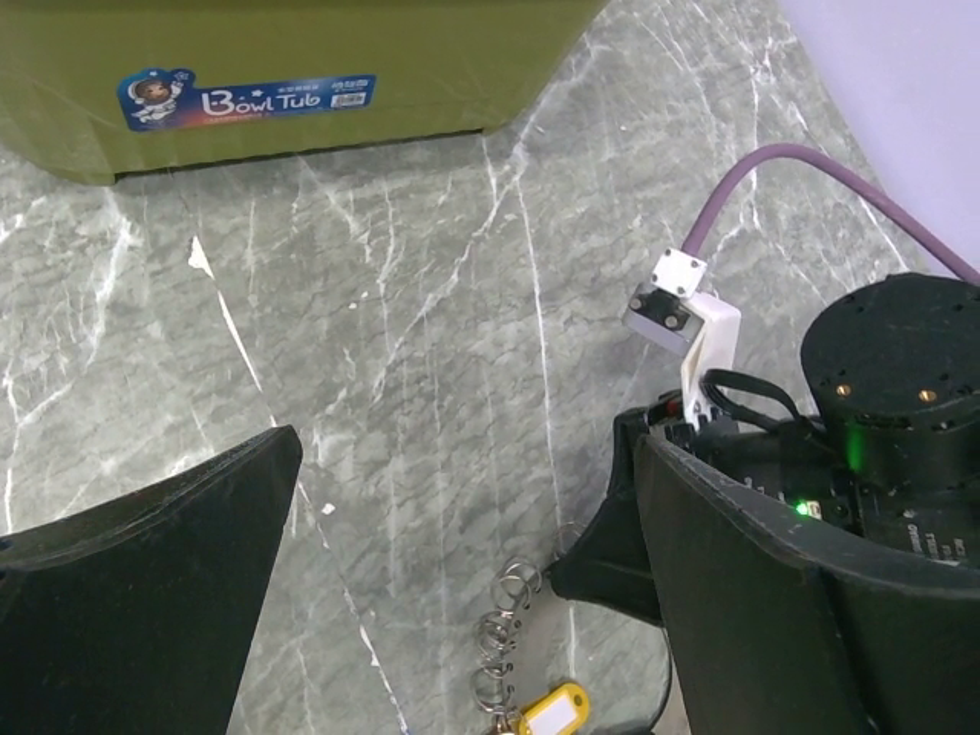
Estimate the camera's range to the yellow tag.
about 329 mm
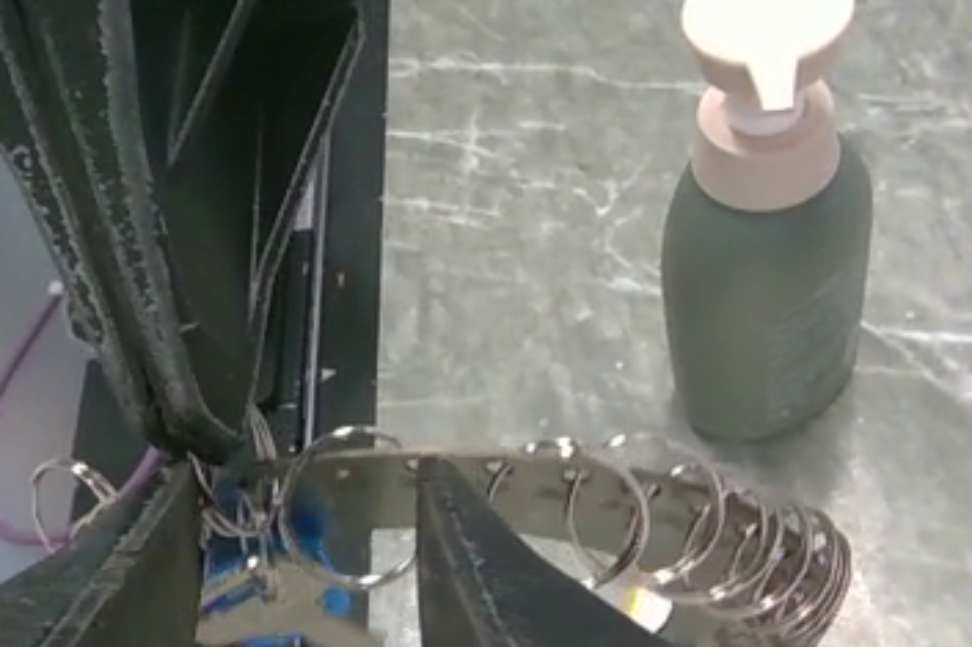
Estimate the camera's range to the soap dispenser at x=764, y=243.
about 364 mm
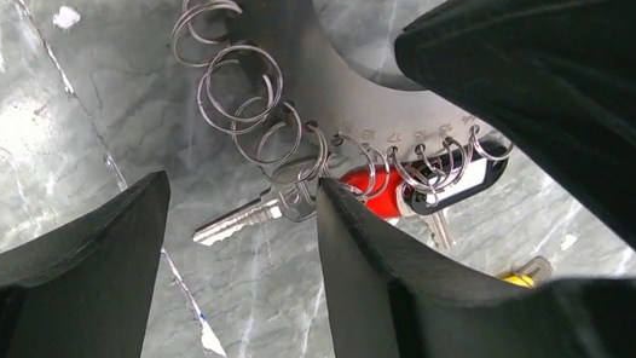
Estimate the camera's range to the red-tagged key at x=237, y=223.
about 173 mm
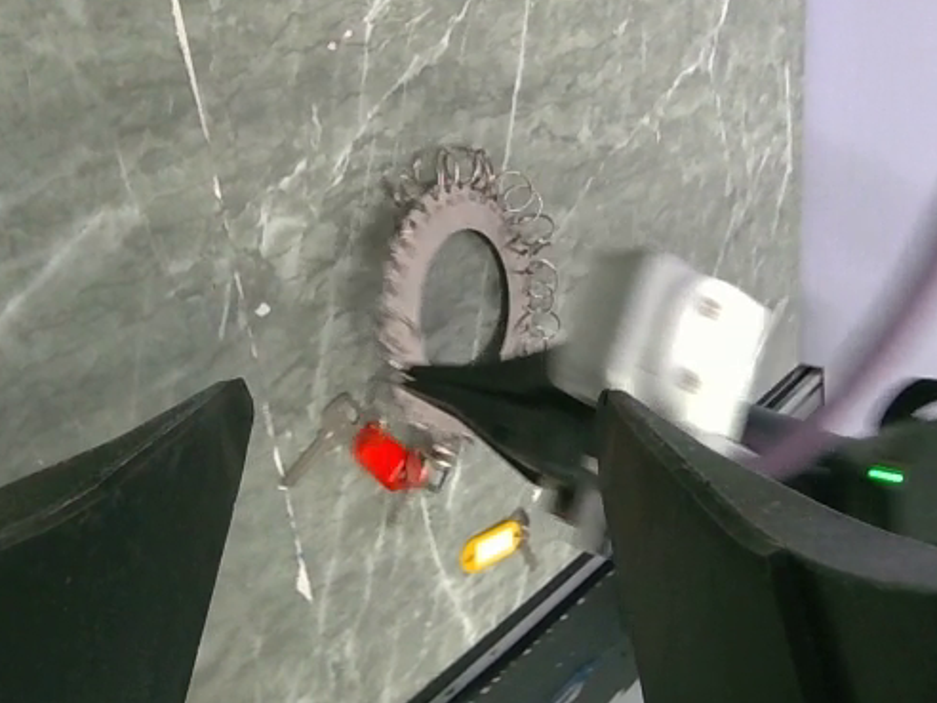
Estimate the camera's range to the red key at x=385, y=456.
about 376 mm
